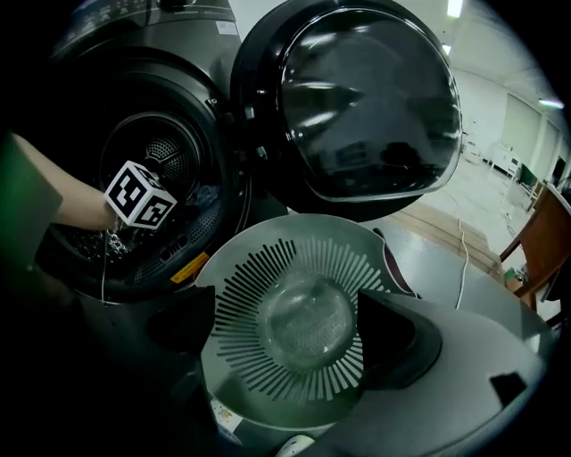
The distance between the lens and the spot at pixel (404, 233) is 503 mm.
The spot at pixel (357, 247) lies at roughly 249 mm from the camera.
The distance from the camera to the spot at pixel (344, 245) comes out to 272 mm.
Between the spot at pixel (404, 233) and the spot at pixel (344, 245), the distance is 486 mm.
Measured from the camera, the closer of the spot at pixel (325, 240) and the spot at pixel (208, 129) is the spot at pixel (208, 129).
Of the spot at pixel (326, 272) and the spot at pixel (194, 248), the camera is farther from the spot at pixel (326, 272).
